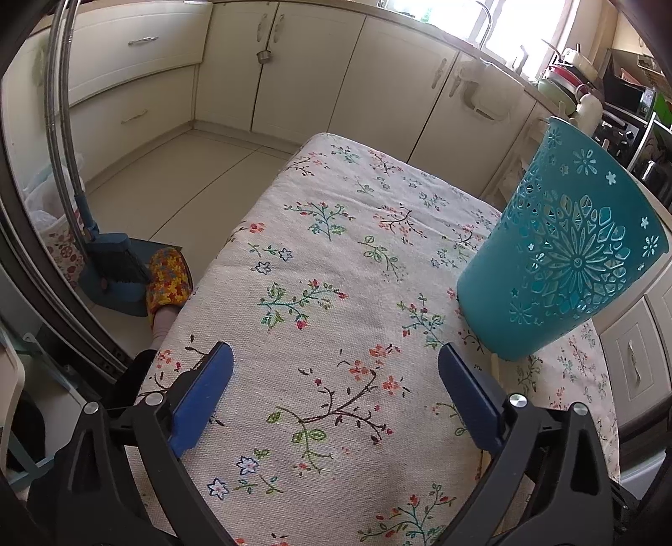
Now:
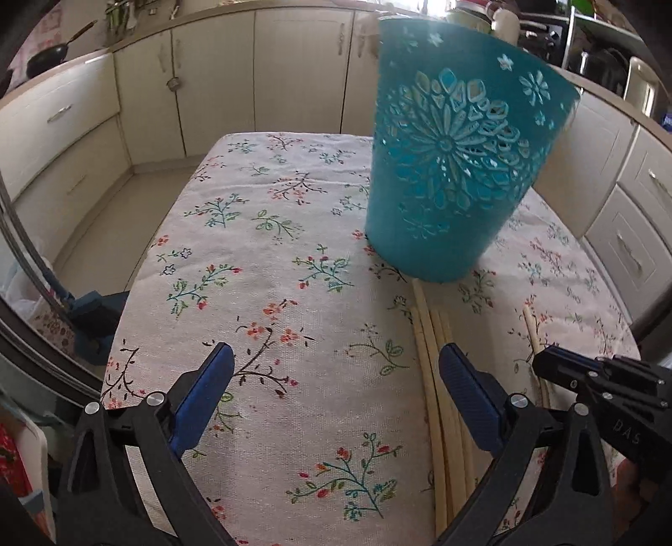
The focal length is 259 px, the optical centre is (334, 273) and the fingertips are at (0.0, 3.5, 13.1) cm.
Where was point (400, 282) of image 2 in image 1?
[479, 351]
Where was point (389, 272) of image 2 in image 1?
[473, 340]
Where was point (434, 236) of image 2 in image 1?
[527, 325]
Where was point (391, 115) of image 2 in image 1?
[542, 213]
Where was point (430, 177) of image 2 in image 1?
[551, 281]
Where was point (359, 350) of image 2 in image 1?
[443, 409]
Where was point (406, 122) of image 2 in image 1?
[555, 227]
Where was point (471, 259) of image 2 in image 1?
[535, 348]
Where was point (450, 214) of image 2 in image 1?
[549, 313]
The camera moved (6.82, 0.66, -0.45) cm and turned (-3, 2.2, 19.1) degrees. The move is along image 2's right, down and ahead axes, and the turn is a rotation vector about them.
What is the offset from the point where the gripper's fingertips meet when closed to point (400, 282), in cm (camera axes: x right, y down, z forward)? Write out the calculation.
Same point in image 1: (479, 351)
Lens distortion: too large to triangulate
Depth by eye ≈ 17.6 cm
Right of the camera = (x − centre x) × depth ÷ focal length = (400 − 334) × 17.6 ÷ 259 = 4.5 cm
Down from the camera = (y − centre y) × depth ÷ focal length = (282 − 273) × 17.6 ÷ 259 = 0.6 cm
Offset = (right, down, depth) − fingertips = (4.5, 0.6, 17.6) − (0.0, 3.5, 13.1) = (4.5, -2.9, 4.5) cm
Would the fingertips close on that exact spot? no
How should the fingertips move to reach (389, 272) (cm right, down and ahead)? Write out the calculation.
Same point in image 1: (473, 340)
Lens distortion: too large to triangulate
Depth by eye ≈ 18.1 cm
Right of the camera ≈ 4.0 cm
Down from the camera ≈ -0.1 cm
Offset = (right, down, depth) − fingertips = (4.0, -0.1, 18.1) − (0.0, 3.5, 13.1) = (4.0, -3.6, 5.0) cm
Would the fingertips close on that exact spot? no
